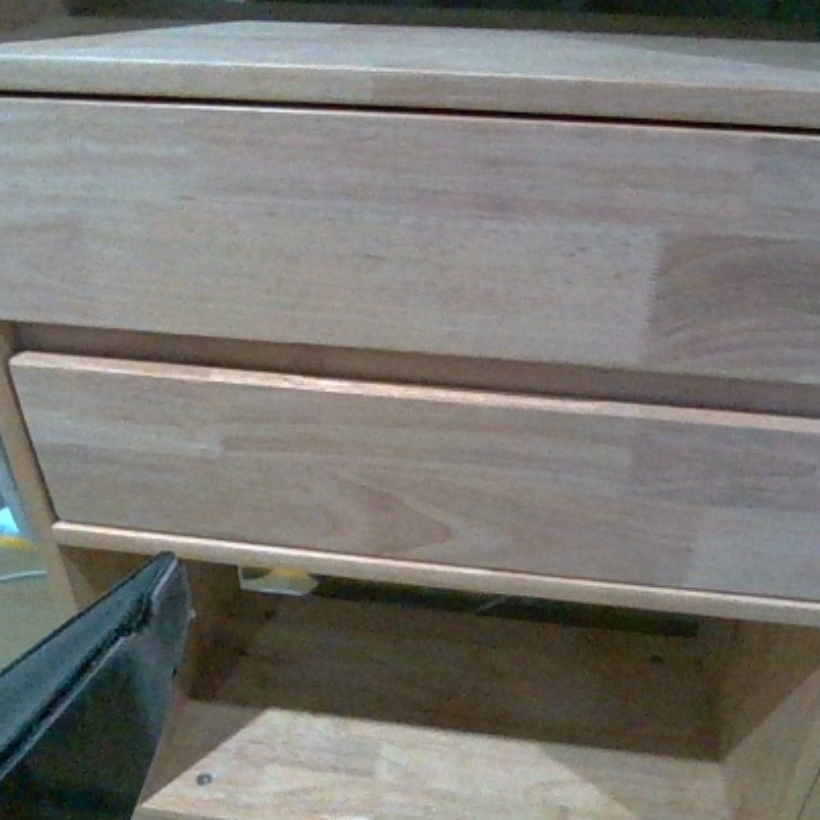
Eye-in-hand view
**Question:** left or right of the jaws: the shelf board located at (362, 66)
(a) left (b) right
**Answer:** (a)

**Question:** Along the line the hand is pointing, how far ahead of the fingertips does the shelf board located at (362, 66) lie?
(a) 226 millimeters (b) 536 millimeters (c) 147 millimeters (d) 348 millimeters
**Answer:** (d)

